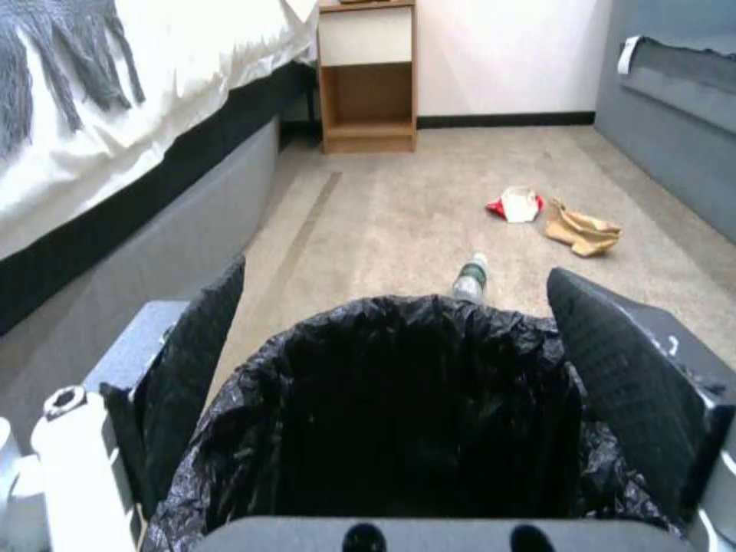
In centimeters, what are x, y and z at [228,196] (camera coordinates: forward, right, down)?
(91.9, -34.2, -14.7)

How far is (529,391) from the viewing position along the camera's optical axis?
0.292 m

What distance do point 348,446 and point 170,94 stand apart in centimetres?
56.3

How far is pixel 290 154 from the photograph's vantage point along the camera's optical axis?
1.662m

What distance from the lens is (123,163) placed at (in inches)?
21.23

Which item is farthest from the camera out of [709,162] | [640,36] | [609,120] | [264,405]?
[609,120]

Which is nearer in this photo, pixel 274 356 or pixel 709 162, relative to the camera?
pixel 274 356

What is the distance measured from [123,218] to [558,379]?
63.4 cm

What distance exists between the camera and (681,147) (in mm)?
1068

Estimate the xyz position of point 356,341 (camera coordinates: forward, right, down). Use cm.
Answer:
(30.7, -1.0, 4.0)

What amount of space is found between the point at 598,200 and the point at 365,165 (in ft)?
2.674

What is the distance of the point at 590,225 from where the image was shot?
3.003 feet

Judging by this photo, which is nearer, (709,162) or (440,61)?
(709,162)

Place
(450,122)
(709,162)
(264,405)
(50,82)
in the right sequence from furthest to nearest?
(450,122) → (709,162) → (50,82) → (264,405)

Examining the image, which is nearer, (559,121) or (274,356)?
(274,356)

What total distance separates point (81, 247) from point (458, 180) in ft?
3.594

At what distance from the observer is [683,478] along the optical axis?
78 mm

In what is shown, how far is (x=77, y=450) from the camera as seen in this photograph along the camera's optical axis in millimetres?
71

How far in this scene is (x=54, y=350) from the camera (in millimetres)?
516

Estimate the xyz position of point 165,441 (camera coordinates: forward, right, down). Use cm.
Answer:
(8.9, -4.8, 3.0)

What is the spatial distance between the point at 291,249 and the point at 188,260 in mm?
293

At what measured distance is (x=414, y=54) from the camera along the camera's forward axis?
1457 millimetres

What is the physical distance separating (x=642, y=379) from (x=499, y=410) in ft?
0.766
